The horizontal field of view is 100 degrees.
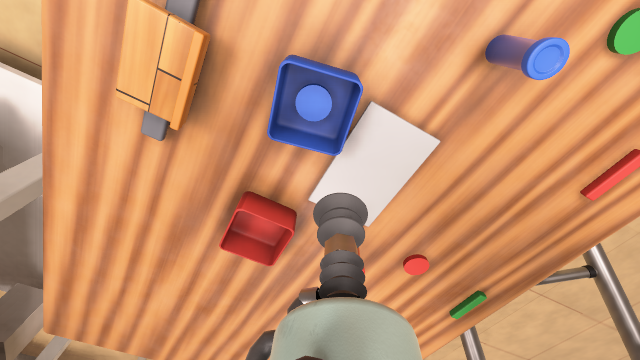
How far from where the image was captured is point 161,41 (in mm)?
272

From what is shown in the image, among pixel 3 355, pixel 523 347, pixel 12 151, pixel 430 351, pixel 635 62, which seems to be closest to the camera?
pixel 635 62

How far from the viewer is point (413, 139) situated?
353mm

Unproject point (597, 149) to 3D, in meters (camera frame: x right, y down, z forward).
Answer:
(0.375, -0.041, 0.366)

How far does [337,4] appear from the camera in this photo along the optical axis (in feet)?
0.933

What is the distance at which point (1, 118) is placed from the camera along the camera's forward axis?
867 millimetres

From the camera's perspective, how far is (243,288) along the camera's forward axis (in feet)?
1.750

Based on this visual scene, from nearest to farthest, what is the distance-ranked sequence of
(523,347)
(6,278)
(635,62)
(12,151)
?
(635,62)
(12,151)
(6,278)
(523,347)

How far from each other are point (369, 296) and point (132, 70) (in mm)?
524

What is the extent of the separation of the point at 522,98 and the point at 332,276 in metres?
0.368

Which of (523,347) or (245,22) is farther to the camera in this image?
(523,347)

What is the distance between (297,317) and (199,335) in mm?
703

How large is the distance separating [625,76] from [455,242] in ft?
0.975

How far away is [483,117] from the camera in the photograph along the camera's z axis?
345mm

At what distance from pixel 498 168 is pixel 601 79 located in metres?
0.144

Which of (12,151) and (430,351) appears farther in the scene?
(12,151)

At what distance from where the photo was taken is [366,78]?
0.323m

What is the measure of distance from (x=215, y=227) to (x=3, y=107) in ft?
3.149

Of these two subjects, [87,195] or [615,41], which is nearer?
[615,41]

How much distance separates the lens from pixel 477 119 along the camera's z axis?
0.347m

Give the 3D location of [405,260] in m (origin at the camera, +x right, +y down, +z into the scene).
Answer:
(0.152, 0.143, 0.480)

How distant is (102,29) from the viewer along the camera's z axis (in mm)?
300

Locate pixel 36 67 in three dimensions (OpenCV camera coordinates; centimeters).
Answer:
(-110.1, -43.7, 105.0)
